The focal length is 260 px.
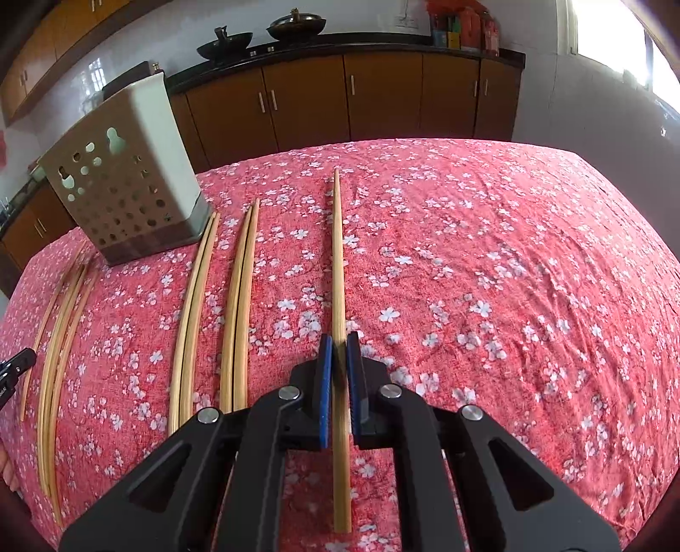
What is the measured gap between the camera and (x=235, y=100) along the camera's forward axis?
0.954 m

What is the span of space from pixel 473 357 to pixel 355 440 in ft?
0.268

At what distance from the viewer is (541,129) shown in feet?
3.435

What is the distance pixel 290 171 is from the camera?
0.855 ft

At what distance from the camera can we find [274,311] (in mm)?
148

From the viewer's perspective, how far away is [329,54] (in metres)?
0.882

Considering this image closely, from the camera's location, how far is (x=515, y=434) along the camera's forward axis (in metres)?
0.088

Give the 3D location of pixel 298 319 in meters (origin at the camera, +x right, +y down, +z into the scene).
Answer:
(-0.023, 0.024, 0.144)

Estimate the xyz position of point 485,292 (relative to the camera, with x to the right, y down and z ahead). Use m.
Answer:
(0.090, 0.010, 0.144)

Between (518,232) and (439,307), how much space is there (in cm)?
11.3

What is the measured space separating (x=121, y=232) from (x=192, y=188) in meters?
0.080

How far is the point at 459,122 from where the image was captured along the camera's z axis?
123.5 cm

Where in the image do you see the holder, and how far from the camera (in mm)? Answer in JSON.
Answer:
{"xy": [123, 191], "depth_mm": 145}

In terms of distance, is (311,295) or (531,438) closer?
(531,438)

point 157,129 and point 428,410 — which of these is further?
point 157,129

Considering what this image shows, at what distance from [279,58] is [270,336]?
125.3cm

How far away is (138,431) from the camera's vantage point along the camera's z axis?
9.8 cm

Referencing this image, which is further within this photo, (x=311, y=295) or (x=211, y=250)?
(x=211, y=250)
